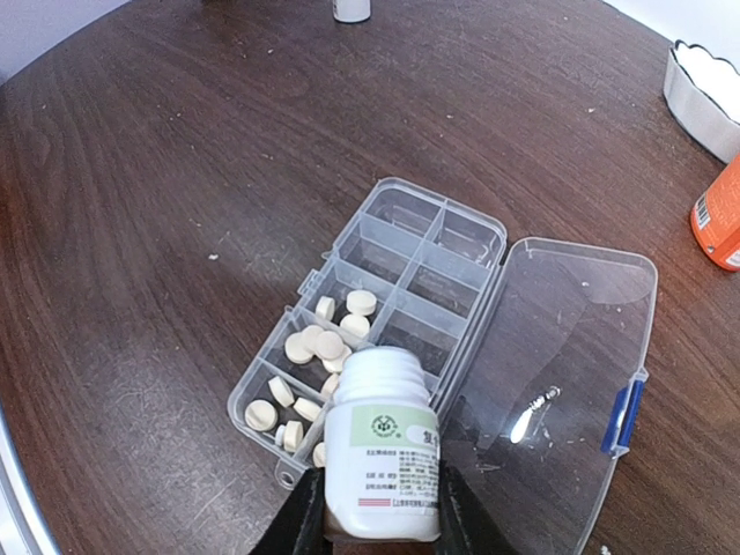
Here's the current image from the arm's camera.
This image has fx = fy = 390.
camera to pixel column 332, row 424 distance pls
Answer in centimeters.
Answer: 8.7 cm
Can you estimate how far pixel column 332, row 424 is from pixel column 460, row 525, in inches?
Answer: 1.5 in
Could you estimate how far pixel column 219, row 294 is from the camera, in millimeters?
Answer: 171 mm
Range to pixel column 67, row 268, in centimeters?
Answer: 17.9 cm
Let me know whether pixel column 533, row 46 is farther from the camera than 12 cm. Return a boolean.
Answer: true
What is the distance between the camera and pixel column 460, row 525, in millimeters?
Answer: 64 mm
